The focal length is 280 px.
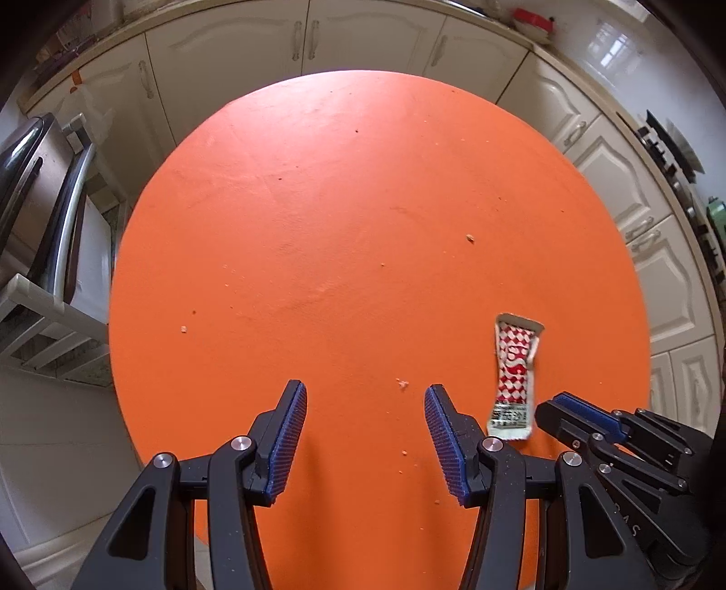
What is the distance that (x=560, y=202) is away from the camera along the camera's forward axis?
0.772 feet

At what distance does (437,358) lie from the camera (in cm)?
15.8

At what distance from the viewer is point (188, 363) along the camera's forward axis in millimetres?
133

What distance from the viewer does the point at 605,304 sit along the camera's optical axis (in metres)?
0.21

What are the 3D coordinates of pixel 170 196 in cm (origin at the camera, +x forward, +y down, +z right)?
(15.8, -8.9, -14.2)

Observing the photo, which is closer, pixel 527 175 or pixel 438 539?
pixel 438 539

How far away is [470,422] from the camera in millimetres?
87

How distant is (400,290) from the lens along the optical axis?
166 millimetres

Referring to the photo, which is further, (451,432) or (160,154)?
(160,154)

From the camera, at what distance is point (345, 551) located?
4.58 inches

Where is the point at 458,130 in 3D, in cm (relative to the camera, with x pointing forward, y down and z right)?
(23.4, -19.4, 9.9)

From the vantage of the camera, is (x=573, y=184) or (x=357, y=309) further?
(x=573, y=184)

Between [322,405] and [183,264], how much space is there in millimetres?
120

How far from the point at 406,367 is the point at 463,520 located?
10.5 cm

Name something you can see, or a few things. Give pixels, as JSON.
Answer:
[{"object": "sachet", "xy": [515, 376]}]

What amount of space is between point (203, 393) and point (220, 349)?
0.03 metres

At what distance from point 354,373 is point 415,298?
0.06 meters

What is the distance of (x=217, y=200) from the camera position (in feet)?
0.54
